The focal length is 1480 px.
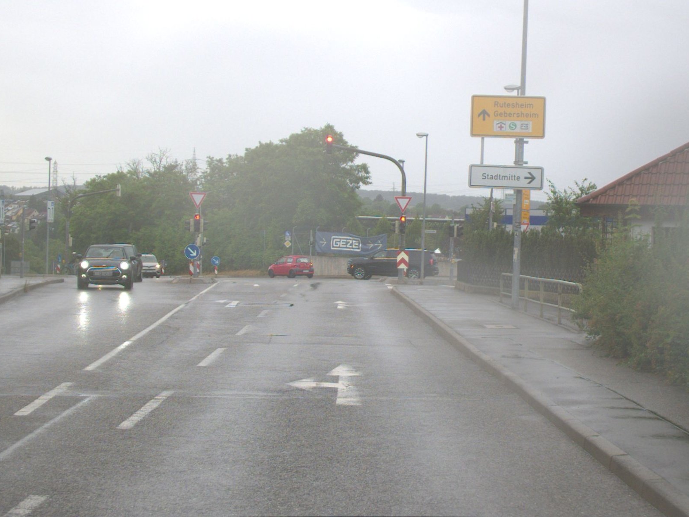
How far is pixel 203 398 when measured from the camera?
13.6 m

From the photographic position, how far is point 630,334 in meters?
17.8

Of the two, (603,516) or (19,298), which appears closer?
(603,516)

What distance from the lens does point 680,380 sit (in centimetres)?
1450

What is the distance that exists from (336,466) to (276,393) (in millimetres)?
4528

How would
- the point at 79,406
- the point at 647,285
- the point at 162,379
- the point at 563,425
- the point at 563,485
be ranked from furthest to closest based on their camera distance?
the point at 647,285
the point at 162,379
the point at 79,406
the point at 563,425
the point at 563,485

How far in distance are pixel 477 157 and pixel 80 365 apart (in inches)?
632

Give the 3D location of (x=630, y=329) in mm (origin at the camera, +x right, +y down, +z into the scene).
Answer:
(3440, 850, 17752)

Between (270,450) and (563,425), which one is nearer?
(270,450)

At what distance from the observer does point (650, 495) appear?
8.65m

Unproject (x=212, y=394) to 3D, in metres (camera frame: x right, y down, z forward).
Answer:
(-1.27, 1.29, 14.12)

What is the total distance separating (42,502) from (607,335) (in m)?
13.7

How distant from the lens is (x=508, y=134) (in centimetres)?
3161

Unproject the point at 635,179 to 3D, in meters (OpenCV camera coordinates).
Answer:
(7.57, -2.05, 38.36)

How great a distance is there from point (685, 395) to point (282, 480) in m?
5.63

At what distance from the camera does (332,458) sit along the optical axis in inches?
394

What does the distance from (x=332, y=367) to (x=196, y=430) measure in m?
5.91

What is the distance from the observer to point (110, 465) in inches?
378

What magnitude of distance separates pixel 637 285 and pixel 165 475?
10.0m

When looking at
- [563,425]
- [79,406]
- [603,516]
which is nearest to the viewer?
[603,516]

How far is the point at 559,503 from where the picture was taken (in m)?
8.59

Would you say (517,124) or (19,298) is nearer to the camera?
(517,124)

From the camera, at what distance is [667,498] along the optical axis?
8222 millimetres
